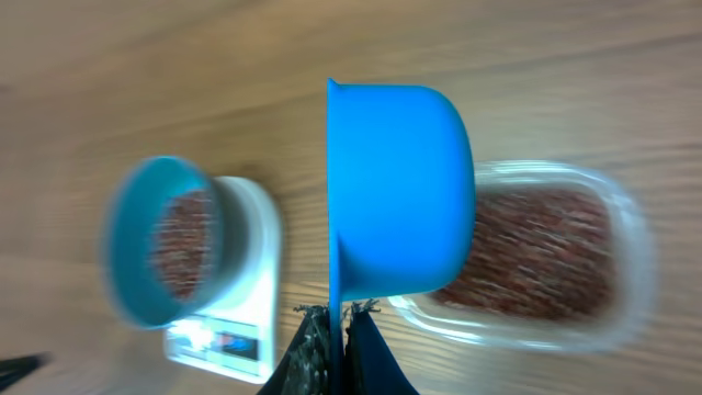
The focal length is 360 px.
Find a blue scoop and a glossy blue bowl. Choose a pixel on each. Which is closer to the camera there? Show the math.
Blue scoop: at (400, 184), depth ≈ 8.8 cm
Glossy blue bowl: at (167, 176), depth ≈ 38.4 cm
Compare the depths: 8.8 < 38.4
Answer: blue scoop
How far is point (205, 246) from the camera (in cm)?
37.7
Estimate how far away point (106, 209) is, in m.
0.565
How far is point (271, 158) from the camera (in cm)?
42.7
